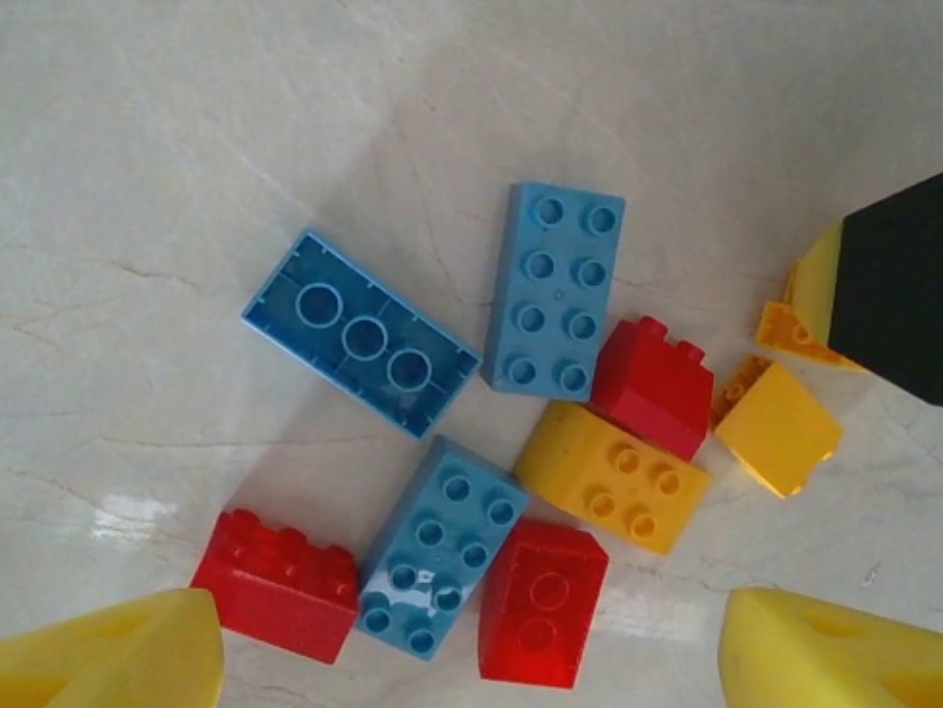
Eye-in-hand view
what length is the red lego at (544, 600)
52 mm
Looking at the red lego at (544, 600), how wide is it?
36 mm
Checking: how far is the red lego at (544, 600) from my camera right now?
242 mm
